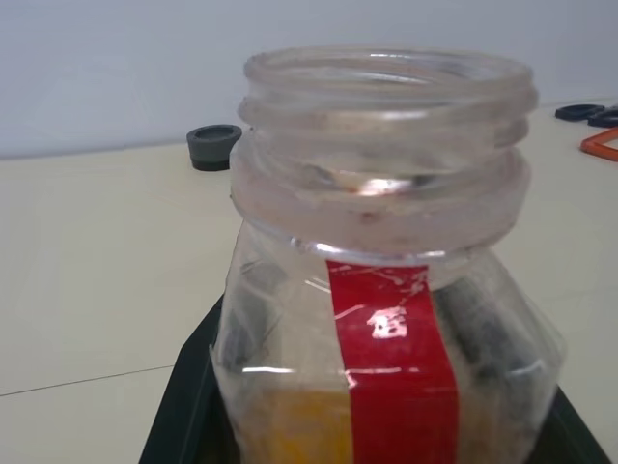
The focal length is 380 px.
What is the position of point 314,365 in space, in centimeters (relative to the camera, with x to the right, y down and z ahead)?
(0.1, 2.8, 8.2)

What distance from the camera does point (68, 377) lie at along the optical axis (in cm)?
20.3

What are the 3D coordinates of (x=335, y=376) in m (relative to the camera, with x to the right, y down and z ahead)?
(0.005, 0.029, 0.078)

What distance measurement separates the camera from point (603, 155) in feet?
1.28

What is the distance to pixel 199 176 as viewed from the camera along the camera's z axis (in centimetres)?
41.5

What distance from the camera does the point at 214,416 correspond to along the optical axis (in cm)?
6.3

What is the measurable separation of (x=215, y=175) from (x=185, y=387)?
0.36 meters

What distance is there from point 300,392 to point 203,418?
21mm

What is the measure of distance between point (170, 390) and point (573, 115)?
0.58 m

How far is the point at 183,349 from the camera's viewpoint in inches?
3.16

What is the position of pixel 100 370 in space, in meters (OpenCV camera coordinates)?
(-0.114, 0.074, 0.206)

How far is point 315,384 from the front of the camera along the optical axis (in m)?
0.08

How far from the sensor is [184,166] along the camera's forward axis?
444 millimetres

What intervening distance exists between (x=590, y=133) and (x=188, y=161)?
18.94 inches

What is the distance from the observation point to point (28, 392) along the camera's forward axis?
19.6 cm

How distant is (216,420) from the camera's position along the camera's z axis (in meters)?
0.06
